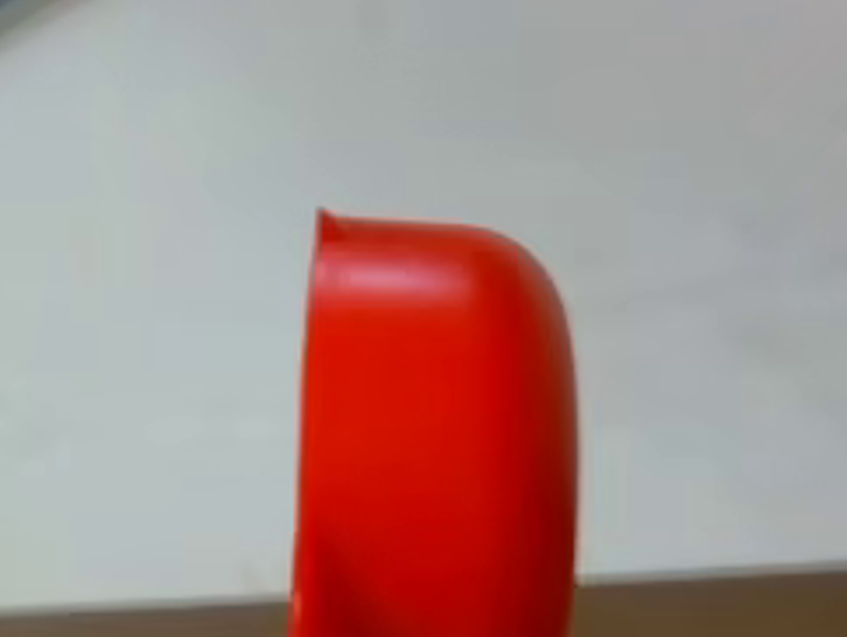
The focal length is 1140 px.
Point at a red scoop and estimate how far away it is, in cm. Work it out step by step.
Location: (439, 365)
Opposite edges: (304, 478), (576, 495)
Size in pixels = sqrt((576 - 304)^2 + (495 - 478)^2) = 273 px
True size ≈ 2.6 cm
Distance from the camera = focal length * true size / size in pixels = 1140 * 2.6 / 273 = 10.9 cm
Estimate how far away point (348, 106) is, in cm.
51.6
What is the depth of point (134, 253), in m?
0.624
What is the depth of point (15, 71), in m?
0.601
